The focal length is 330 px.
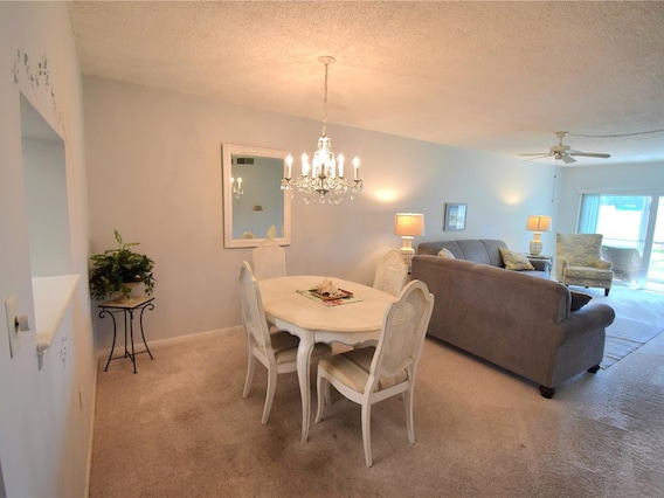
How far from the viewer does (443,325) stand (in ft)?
10.7

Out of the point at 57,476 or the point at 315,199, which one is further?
the point at 315,199

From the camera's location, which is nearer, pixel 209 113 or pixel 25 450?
pixel 25 450

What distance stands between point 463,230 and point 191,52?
190 inches

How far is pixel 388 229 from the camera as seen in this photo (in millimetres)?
4645

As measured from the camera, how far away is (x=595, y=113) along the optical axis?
3.25 m

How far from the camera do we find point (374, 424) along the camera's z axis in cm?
213

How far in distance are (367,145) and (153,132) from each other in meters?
2.50

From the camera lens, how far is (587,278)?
561 centimetres

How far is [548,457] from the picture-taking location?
6.22 ft

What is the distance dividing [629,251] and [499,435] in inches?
251

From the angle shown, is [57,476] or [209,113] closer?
[57,476]

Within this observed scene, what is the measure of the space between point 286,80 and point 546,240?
702 cm

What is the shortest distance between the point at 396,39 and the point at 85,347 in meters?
2.62

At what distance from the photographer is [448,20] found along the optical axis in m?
1.74

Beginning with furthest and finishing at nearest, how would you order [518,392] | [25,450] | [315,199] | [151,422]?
[315,199] → [518,392] → [151,422] → [25,450]

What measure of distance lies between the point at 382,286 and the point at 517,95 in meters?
2.01

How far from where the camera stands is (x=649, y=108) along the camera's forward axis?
3040 mm

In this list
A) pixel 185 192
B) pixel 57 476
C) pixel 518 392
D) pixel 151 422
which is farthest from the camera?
pixel 185 192

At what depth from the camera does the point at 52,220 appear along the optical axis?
1472mm

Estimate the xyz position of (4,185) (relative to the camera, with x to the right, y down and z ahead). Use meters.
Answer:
(-0.70, -0.14, 0.68)

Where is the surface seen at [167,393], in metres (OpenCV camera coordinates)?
(-1.20, 1.05, 2.37)

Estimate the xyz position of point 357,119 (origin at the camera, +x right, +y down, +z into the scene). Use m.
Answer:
(0.29, -1.49, 3.78)
